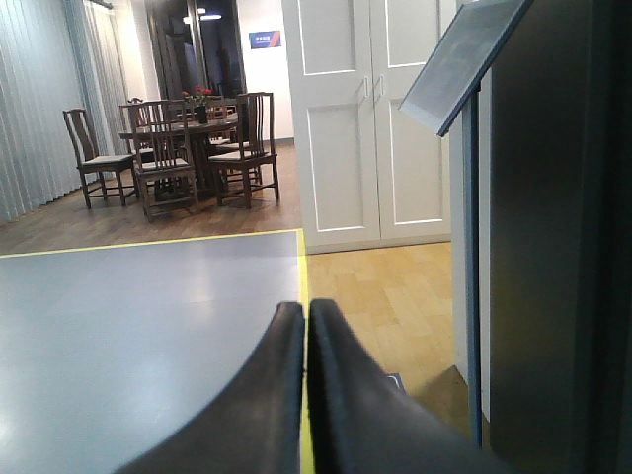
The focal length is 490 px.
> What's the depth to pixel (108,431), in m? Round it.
1.16m.
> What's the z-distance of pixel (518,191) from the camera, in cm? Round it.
96cm.
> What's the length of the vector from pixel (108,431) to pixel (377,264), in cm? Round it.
160cm.
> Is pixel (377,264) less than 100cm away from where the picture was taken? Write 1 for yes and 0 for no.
0
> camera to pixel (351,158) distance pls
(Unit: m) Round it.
2.59m.
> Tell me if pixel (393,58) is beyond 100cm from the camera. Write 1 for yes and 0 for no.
1
